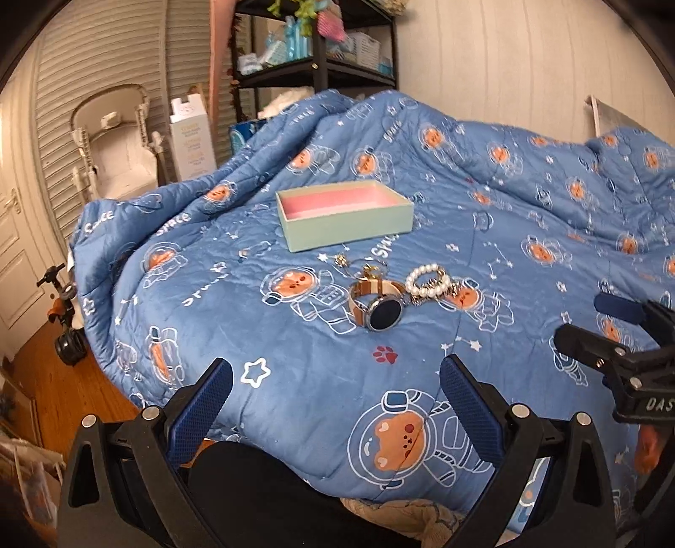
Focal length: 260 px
Prompt: Find the depth of point (376,256). Use metres. Number only.
Response: 0.347

Prompt: What's the distance to point (386,468) from the camera position in metres? Number only.
Response: 0.140

Prompt: How far does point (266,72) lie from the point of view of this shot in metres? Number only.
Response: 0.753

Prompt: From the camera's point of view, which is nearer: point (318,348) or point (457,132)?
Response: point (318,348)

Prompt: How far from the camera would you say point (545,302) is in metres? Number only.
Response: 0.255

Prompt: distance camera point (218,183)
Use metres. Number only.
Response: 0.488

Prompt: How far apart, point to point, are point (318,348) and point (218,183) in metres? Number only.
Response: 0.452

Prompt: If I drew a straight line from point (376,256) to point (457,132), how long would it be in metres? Number only.
Response: 0.506

